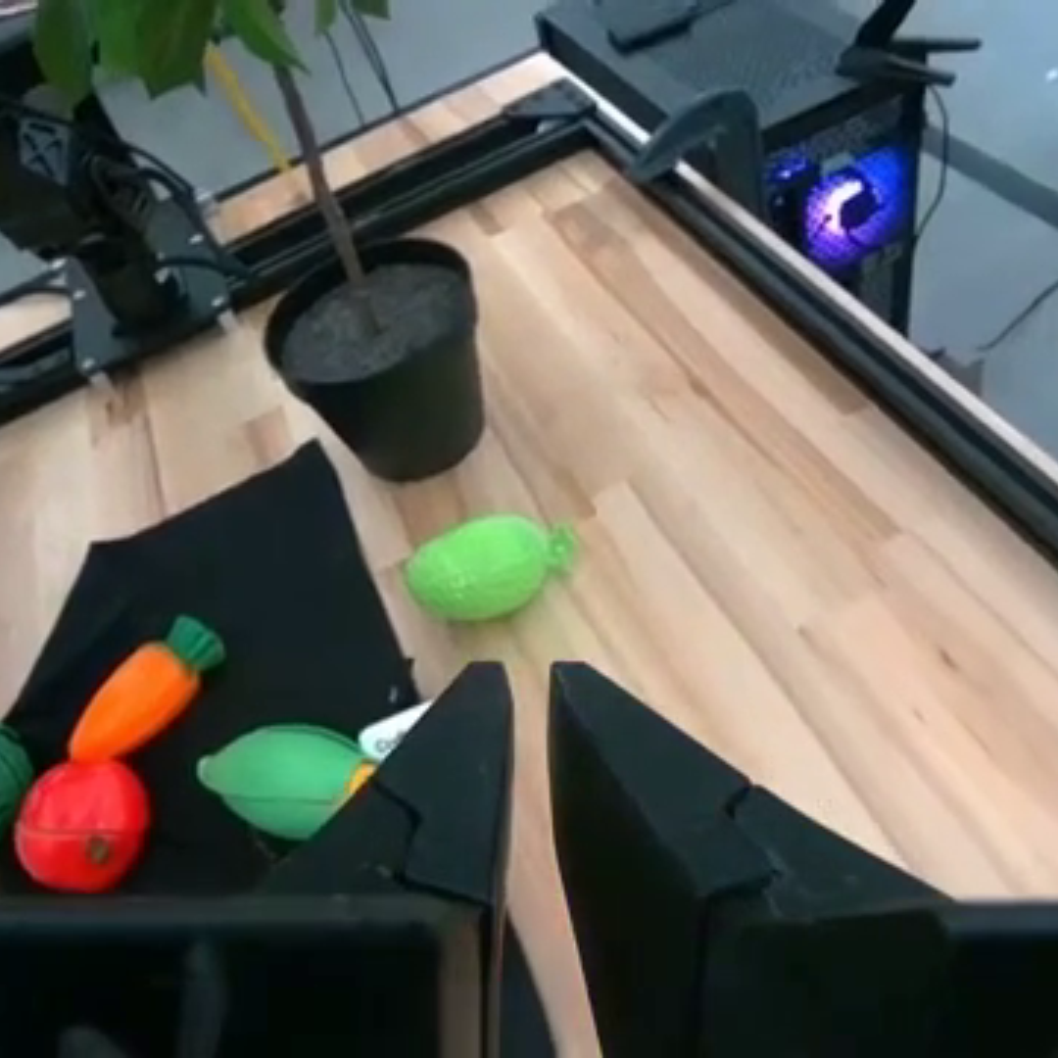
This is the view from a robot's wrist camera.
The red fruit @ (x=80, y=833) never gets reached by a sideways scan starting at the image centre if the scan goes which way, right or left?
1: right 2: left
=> 1
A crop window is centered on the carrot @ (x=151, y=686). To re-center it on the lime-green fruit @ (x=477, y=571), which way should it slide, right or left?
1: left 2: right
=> 2
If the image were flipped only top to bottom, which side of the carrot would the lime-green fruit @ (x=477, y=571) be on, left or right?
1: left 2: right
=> 2
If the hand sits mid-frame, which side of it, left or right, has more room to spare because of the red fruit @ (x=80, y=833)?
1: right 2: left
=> 1
